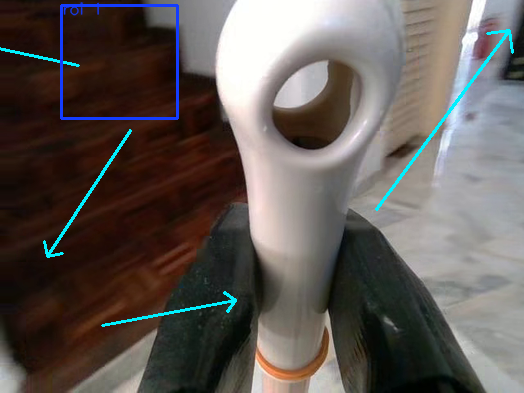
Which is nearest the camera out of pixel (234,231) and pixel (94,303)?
pixel (234,231)
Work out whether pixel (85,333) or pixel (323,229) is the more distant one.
pixel (85,333)
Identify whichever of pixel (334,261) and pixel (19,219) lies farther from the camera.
pixel (19,219)
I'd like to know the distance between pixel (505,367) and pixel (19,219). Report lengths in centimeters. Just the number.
128.9
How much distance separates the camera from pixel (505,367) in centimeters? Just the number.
82.4
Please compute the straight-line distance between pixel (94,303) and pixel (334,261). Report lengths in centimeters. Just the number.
92.4
